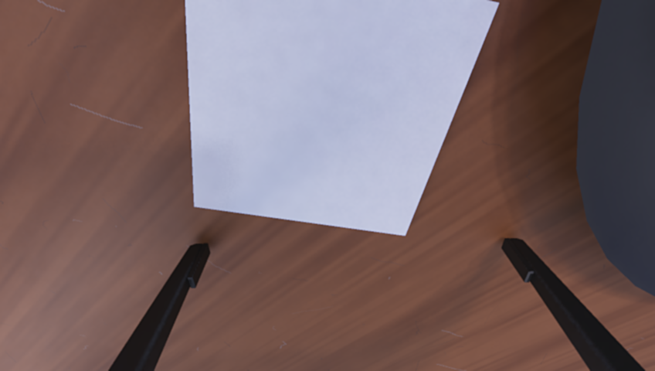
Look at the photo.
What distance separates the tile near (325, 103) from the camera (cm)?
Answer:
8.7 centimeters.
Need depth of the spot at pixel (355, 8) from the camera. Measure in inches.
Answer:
3.0 inches.
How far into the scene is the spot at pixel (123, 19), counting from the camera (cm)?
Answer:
7.8 centimeters.
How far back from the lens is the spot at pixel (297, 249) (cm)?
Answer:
11.8 centimeters.
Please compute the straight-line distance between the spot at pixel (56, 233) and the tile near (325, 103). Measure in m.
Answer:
0.106 meters.
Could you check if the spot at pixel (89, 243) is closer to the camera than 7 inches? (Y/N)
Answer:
Y.
